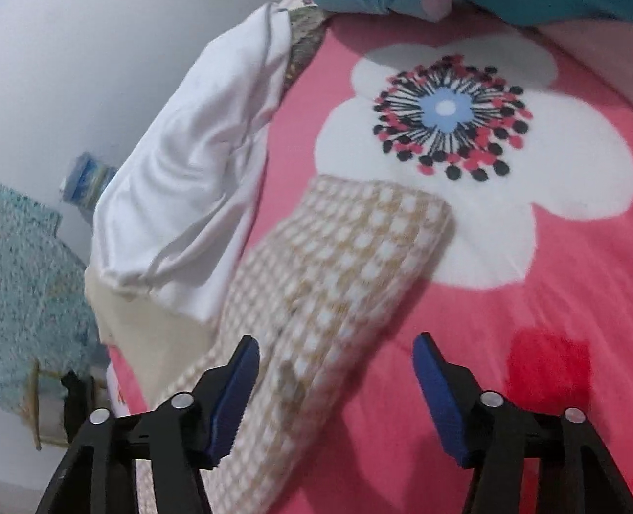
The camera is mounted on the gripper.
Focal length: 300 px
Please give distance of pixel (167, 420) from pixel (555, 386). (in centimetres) 13.3 cm.
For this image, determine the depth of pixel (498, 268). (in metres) 0.113 m.
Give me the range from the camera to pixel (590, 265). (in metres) 0.087 m.
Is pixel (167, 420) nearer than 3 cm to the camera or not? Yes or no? No.
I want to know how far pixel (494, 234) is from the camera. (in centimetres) 11.9 cm.
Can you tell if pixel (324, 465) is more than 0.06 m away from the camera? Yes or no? Yes.
